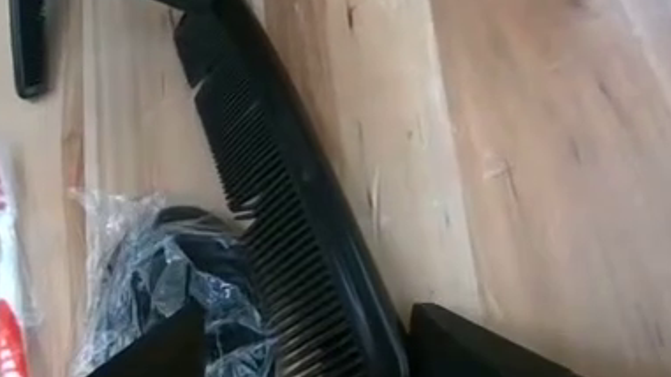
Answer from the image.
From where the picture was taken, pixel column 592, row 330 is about 9.9 cm away.
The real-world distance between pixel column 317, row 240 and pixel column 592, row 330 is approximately 5.2 cm.
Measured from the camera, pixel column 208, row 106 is 14.6 cm away.
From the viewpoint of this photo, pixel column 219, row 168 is 14.0 cm away.
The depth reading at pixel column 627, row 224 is 9.9 cm.
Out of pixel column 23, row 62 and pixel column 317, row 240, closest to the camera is pixel column 317, row 240.
